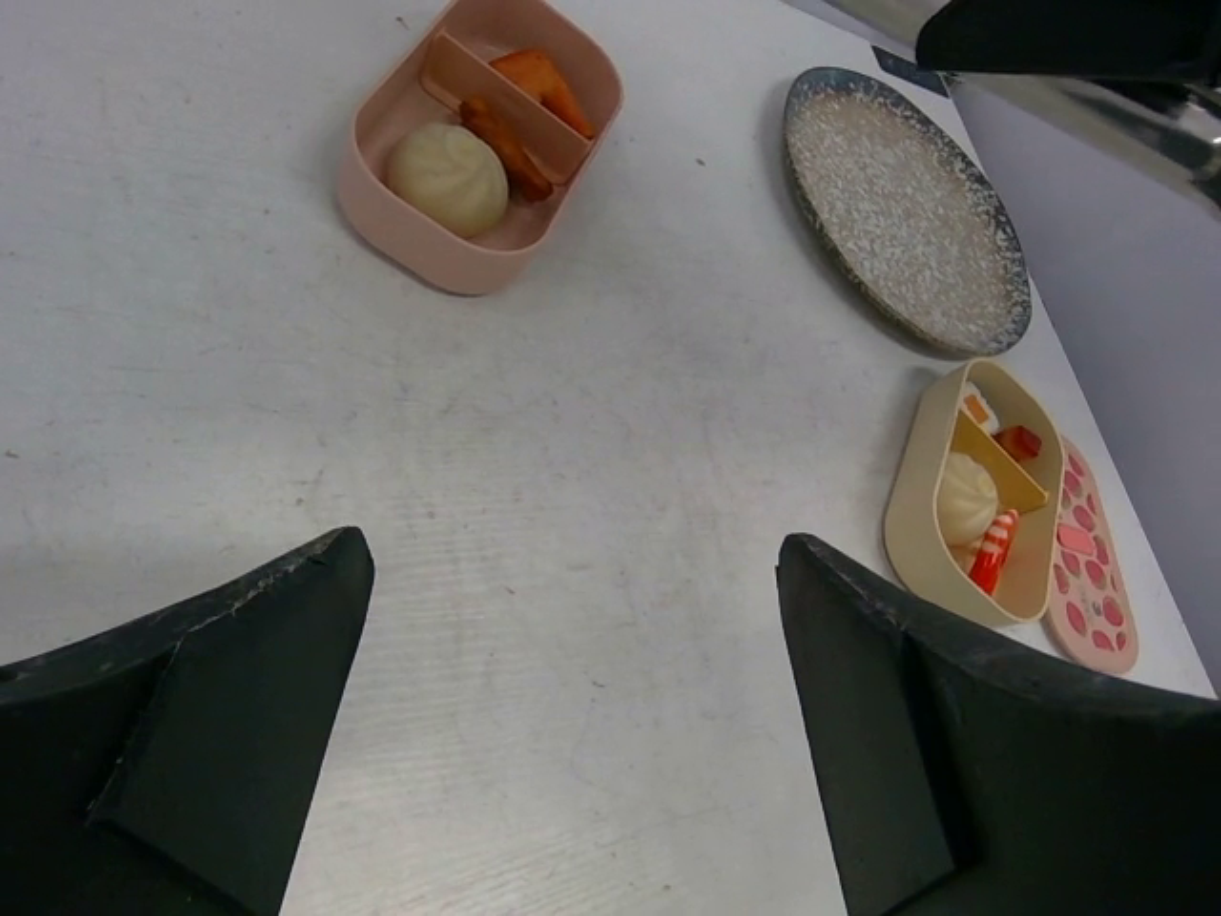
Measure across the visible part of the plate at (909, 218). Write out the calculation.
Real size ≈ 26.7 cm
Opposite edges: (794, 84), (1016, 341)
Size in the image = √((1016 − 794)² + (341 − 84)²) = 340 px
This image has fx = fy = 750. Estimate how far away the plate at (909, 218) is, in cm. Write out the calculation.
Depth = focal length × real size / size in the image = 750 × 26.7 / 340 = 58.9 cm
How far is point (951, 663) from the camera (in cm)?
8.1
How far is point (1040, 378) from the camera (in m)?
0.630
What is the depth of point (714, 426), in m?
0.423
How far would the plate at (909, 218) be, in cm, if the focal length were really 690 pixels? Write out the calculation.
Depth = focal length × real size / size in the image = 690 × 26.7 / 340 = 54.2 cm
